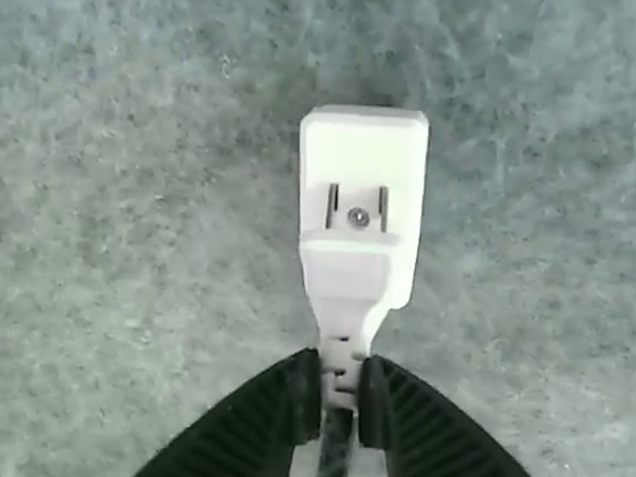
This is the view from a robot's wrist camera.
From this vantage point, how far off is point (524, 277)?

Approx. 15.7cm.

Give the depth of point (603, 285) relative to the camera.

Approx. 15.2cm.

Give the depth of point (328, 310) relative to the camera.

Approx. 13.1cm.

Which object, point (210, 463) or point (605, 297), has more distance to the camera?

Point (605, 297).

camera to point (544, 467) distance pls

Approx. 17.7cm.

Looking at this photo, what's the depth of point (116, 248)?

Approx. 18.3cm.

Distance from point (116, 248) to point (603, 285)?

Approx. 13.9cm.

